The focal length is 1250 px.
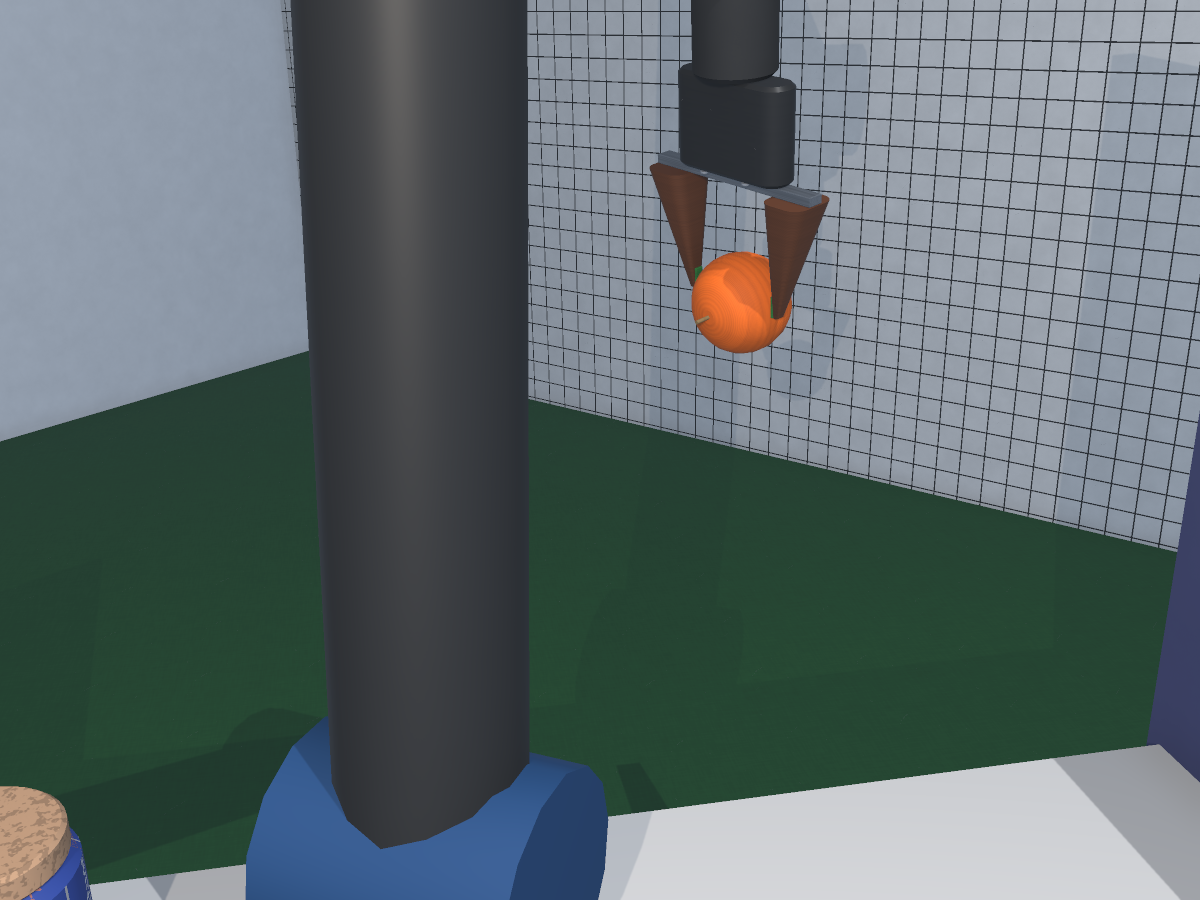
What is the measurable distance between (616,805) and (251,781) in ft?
1.85

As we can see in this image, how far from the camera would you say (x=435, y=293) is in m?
0.40

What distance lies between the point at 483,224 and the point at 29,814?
0.36 m

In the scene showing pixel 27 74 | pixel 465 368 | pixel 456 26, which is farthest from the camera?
pixel 27 74

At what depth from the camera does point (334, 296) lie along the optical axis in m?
0.40

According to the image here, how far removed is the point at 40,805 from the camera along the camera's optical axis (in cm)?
56.9

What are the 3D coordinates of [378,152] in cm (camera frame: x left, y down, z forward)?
(6.8, -9.1, 38.4)

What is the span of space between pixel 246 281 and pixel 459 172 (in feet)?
12.14

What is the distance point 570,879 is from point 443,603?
0.14m

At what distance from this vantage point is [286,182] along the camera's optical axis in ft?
12.96

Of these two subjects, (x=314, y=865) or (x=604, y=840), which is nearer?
(x=314, y=865)

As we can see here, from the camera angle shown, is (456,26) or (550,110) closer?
(456,26)

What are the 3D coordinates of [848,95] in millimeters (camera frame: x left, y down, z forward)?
(-549, -783, 2761)

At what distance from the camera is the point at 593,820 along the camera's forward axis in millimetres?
503

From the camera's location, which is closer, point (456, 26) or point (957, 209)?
point (456, 26)

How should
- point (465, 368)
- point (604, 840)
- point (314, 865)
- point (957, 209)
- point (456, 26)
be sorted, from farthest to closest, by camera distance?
1. point (957, 209)
2. point (604, 840)
3. point (314, 865)
4. point (465, 368)
5. point (456, 26)

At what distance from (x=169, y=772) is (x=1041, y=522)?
73.51 inches

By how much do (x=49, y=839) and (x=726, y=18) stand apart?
52.7 centimetres

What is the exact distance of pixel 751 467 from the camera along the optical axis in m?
3.10

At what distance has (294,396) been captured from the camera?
12.141 ft

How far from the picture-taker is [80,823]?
5.989 feet

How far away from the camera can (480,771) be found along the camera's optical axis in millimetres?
451

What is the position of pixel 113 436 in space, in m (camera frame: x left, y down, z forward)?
(1.323, -0.037, 3.399)
